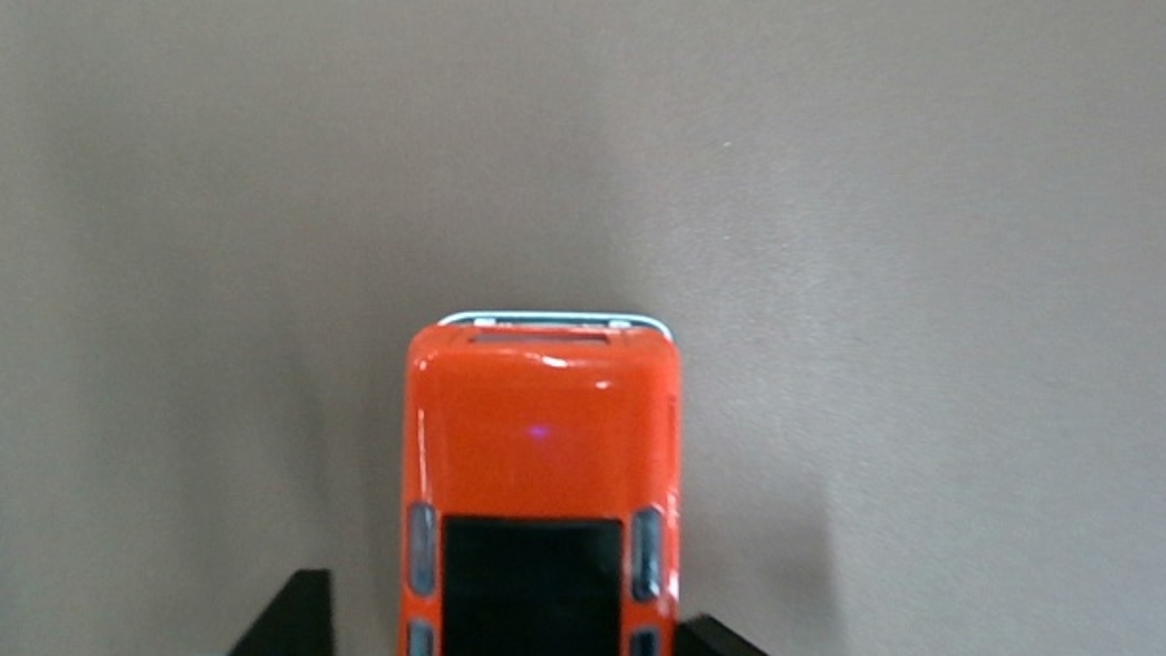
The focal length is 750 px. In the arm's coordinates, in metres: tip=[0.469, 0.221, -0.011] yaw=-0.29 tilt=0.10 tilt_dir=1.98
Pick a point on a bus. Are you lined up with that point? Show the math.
Bus: pixel (541, 415)
Spot straight below the gripper: (511, 594)
Offset right in the image ≈ 0.011 m
Offset up in the image ≈ 0.046 m
Image right, in the arm's axes = (cos(yaw), sin(yaw)) = (cos(-0.29), sin(-0.29)) = (0.958, -0.286)
Image up, in the arm's axes = (-sin(yaw), cos(yaw)) = (0.286, 0.958)
Move = offset right × image right + offset up × image up = 0.011 × (0.958, -0.286) + 0.046 × (0.286, 0.958) = (0.024, 0.041) m
Target = tip + move = (0.469, 0.221) + (0.024, 0.041) = (0.493, 0.262) m
Distance to move = √(0.024² + 0.041²) = 0.048 m
Lined up (within 0.02 m)? 0.048 ≥ 0.02, so no
